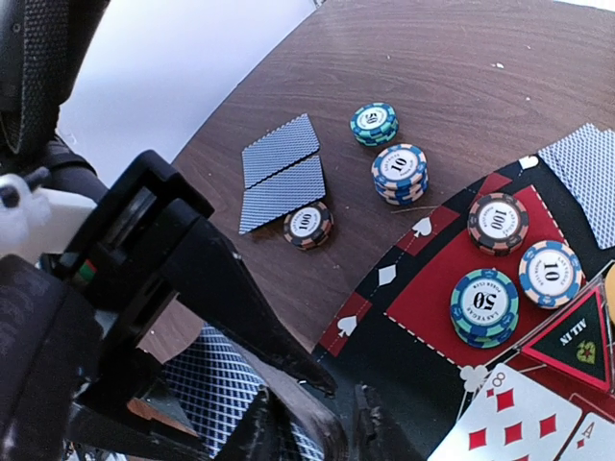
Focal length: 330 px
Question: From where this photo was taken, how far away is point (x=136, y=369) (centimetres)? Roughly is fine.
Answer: Estimated at 11 centimetres.

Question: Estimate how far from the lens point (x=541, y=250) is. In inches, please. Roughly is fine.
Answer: Maybe 6 inches.

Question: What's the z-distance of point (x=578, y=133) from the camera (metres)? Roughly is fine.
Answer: Its depth is about 0.18 metres.

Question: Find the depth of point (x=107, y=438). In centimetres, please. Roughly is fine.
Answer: It's 8 centimetres away.

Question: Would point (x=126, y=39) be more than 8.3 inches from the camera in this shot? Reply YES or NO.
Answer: YES

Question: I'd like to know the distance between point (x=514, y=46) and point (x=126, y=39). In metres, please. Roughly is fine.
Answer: About 0.49 metres, straight-line.

